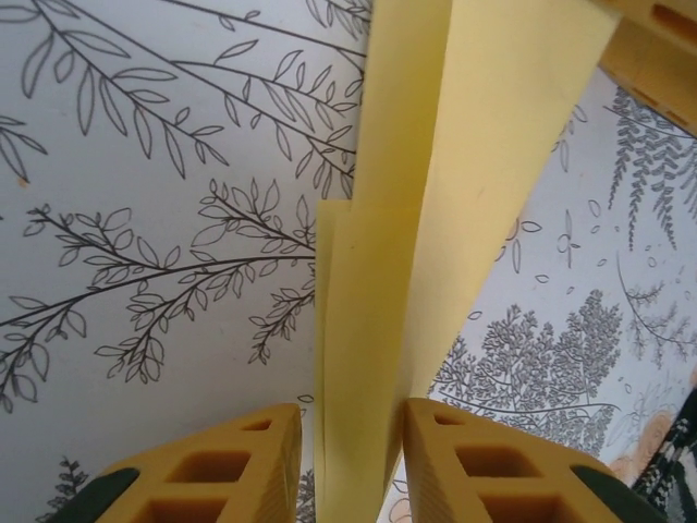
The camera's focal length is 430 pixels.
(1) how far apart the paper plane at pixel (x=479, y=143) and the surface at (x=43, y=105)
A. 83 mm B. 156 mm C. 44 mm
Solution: A.
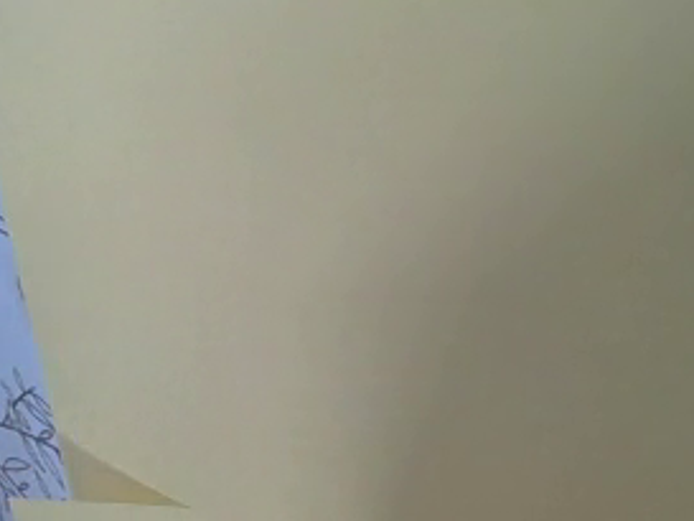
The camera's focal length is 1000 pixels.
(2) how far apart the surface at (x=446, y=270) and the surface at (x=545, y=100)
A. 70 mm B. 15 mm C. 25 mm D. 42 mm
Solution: B.
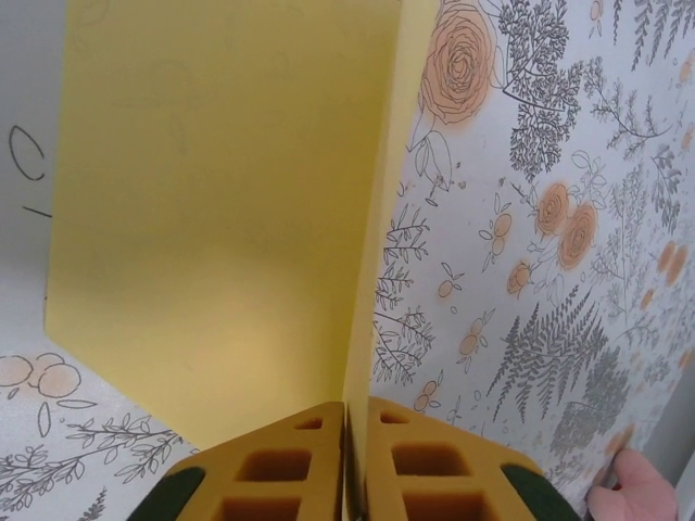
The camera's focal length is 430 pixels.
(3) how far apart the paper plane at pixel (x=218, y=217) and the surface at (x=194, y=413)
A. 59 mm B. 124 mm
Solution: A.
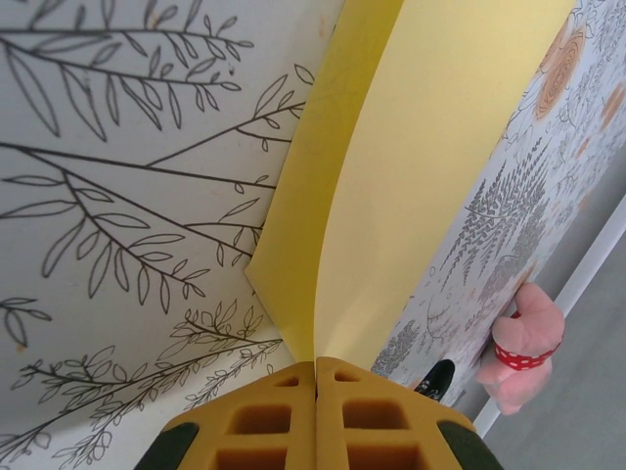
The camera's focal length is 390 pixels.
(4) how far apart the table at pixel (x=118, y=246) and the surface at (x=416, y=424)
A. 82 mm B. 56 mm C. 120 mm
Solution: B.
